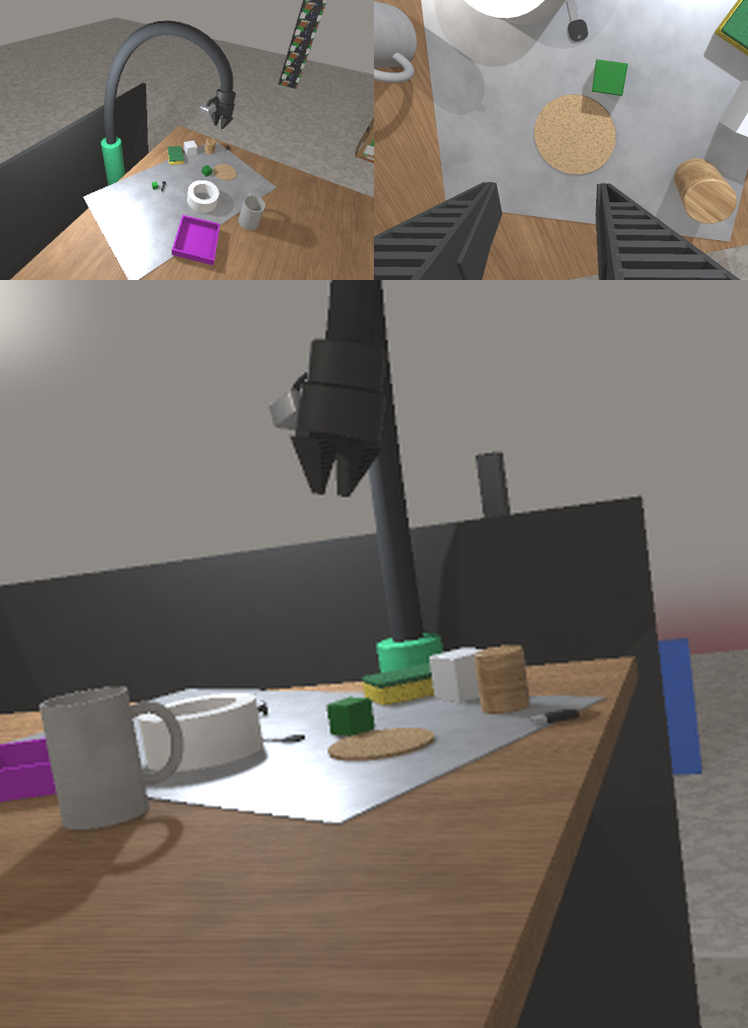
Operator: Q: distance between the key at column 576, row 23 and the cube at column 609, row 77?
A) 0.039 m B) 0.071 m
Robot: B) 0.071 m
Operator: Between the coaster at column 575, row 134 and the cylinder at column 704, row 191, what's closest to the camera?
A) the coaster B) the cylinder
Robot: B) the cylinder
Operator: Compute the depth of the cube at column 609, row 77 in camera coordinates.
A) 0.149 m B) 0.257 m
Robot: B) 0.257 m
